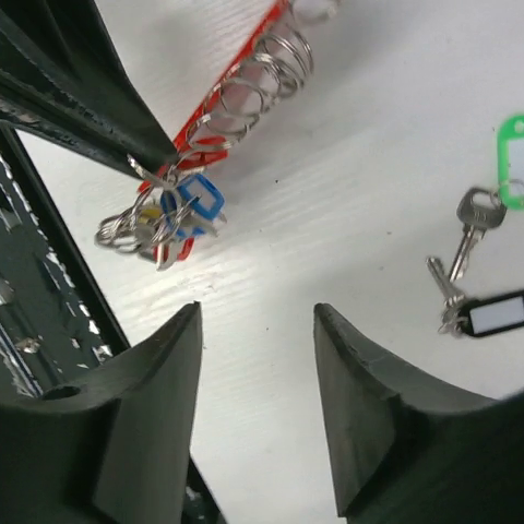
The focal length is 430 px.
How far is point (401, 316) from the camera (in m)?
0.25
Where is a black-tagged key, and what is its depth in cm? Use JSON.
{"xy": [493, 316], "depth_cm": 24.1}
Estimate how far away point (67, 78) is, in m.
0.11
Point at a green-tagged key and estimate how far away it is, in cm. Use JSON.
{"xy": [520, 137], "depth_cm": 21.8}
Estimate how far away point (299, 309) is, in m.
0.25
